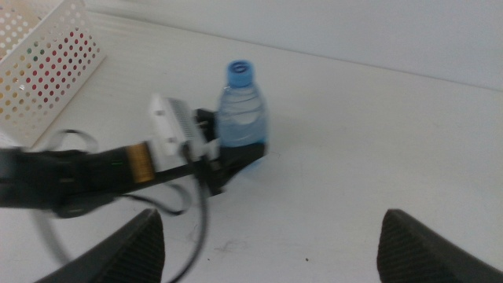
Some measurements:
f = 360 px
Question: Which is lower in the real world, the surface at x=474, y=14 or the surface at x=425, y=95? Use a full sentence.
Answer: Of the surface at x=474, y=14 and the surface at x=425, y=95, the surface at x=425, y=95 is lower.

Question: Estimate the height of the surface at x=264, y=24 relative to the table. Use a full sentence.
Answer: Relative to the table, the height of the surface at x=264, y=24 is 3.6 centimetres.

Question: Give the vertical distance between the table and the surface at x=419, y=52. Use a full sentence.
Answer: Relative to the table, the height of the surface at x=419, y=52 is 5.2 centimetres.

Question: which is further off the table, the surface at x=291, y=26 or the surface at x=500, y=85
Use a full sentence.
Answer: Of the surface at x=291, y=26 and the surface at x=500, y=85, the surface at x=291, y=26 is higher.

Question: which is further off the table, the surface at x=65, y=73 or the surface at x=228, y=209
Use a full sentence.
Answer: The one that's higher is the surface at x=65, y=73.

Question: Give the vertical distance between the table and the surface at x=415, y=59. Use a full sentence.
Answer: Measured up from the table, the surface at x=415, y=59 is at 3.5 centimetres.

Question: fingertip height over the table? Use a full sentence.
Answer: The tool tip's height over the table is 33.2 centimetres.

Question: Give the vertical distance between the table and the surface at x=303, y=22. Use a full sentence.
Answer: Measured up from the table, the surface at x=303, y=22 is at 5.8 centimetres.

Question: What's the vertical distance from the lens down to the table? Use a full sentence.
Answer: The camera is 44.7 centimetres above the table.

